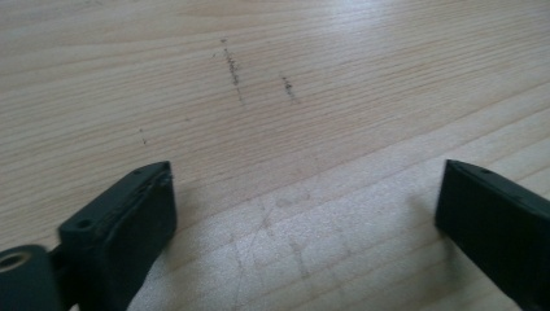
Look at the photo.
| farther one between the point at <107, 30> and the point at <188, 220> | The point at <107, 30>. |
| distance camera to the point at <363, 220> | 10 centimetres. |
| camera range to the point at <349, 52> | 13 centimetres. |
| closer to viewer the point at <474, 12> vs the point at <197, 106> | The point at <197, 106>. |
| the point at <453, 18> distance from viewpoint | 14 centimetres. |
